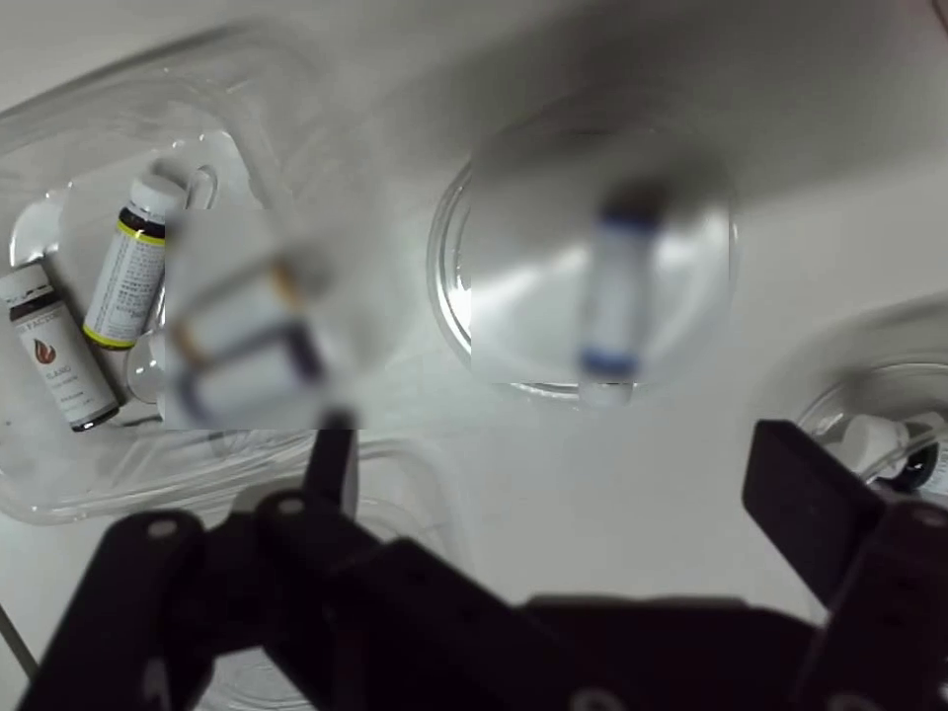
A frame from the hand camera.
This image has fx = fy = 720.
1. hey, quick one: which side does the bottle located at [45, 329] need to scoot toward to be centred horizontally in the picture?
Right
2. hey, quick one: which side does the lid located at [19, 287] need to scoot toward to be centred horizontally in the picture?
Right
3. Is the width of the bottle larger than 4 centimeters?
No
